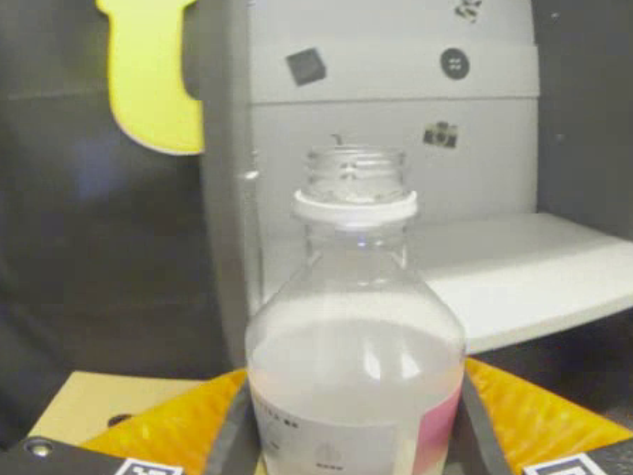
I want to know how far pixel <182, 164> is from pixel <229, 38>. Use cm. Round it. about 49 centimetres
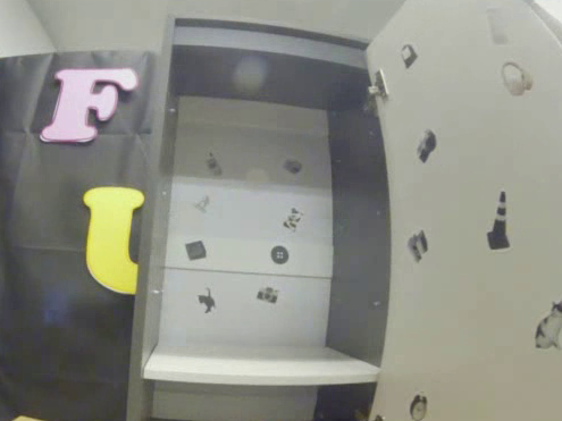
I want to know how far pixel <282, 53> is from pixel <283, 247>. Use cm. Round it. about 46 centimetres
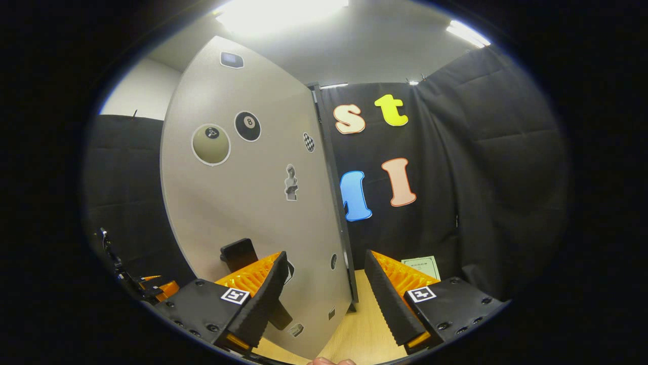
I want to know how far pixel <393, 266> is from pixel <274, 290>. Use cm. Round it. about 10 centimetres
